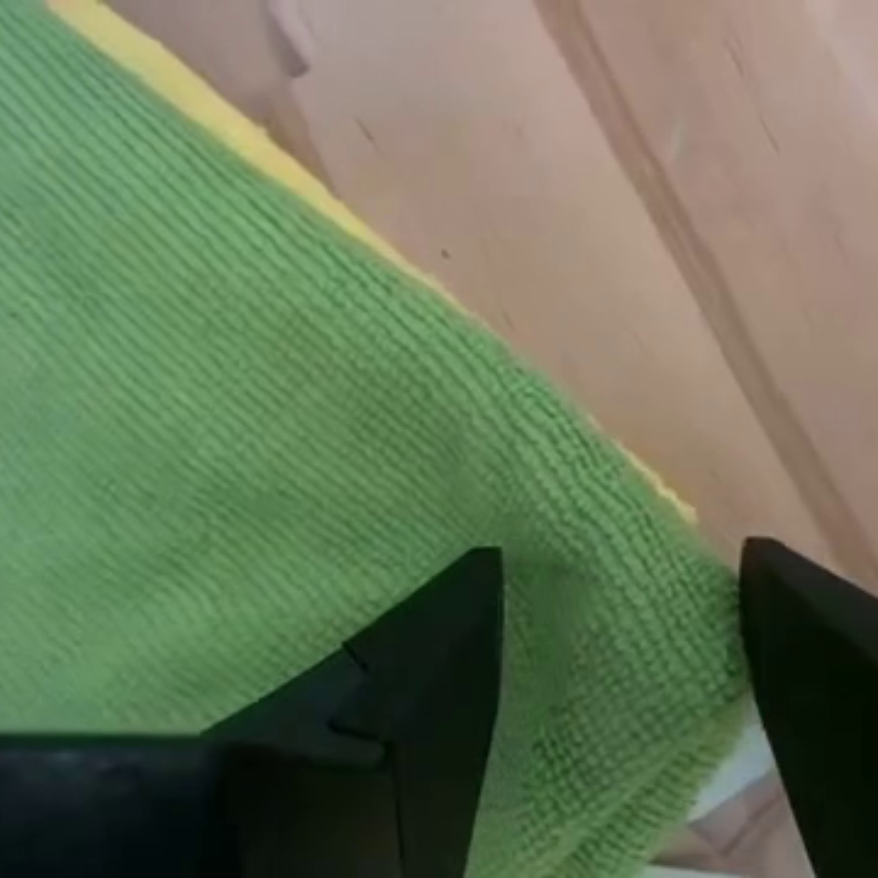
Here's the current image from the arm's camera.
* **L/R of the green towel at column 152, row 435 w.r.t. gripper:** Left
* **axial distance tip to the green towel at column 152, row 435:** 3 cm
